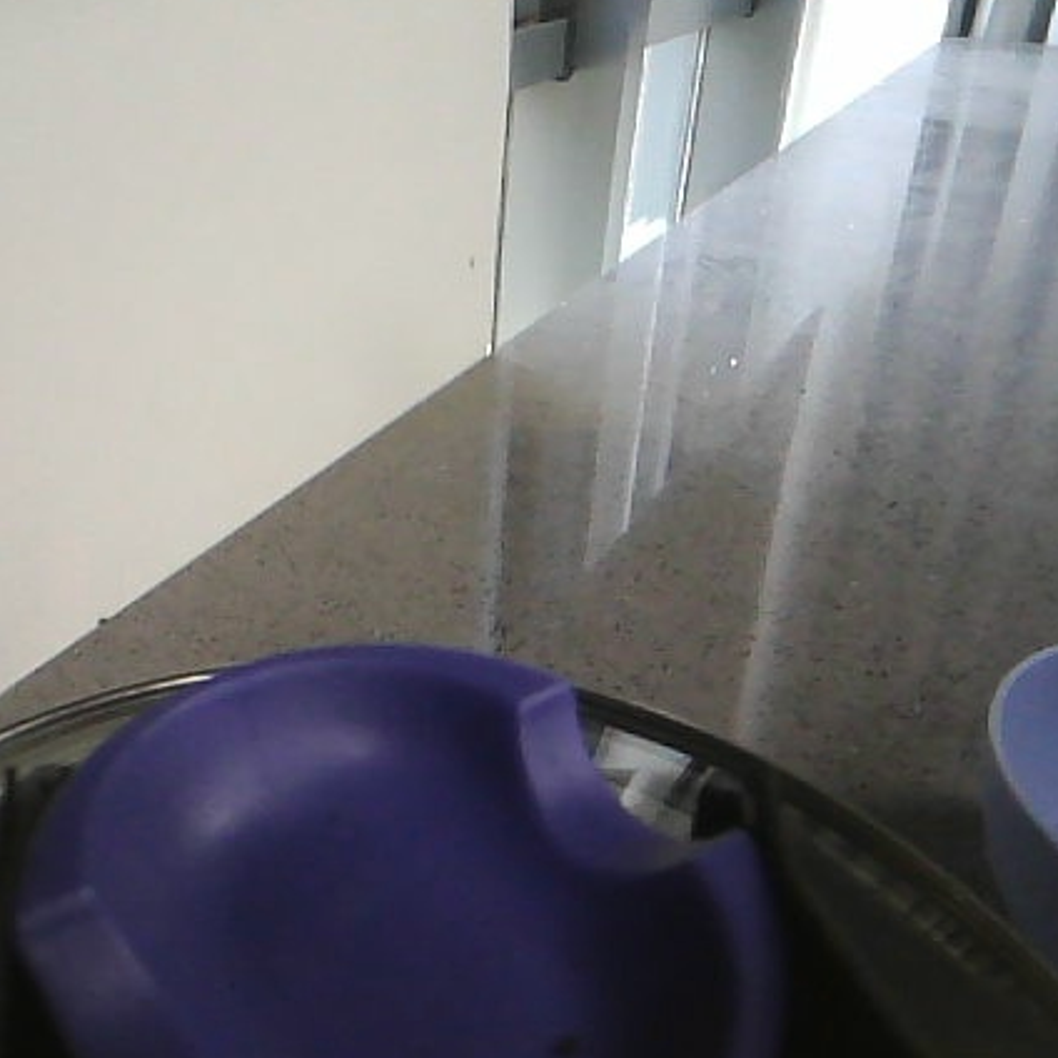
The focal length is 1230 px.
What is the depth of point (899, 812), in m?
0.408
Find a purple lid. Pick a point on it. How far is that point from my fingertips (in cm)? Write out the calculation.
Where the fingertips would meet: pixel (391, 861), depth ≈ 11.6 cm
Purple lid: pixel (348, 909), depth ≈ 10.0 cm
Ahead = object depth − fingertip depth = 10.0 − 11.6 = -1.6 cm
Right of the fingertips ≈ -0.3 cm
Down from the fingertips ≈ -0.1 cm
Straight-line distance = √(ahead² + right² + down²) = √((-1.6)² + (-0.3)² + (-0.1)²) = 1.6 cm
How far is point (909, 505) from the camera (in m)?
0.599
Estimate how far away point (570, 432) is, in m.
0.654
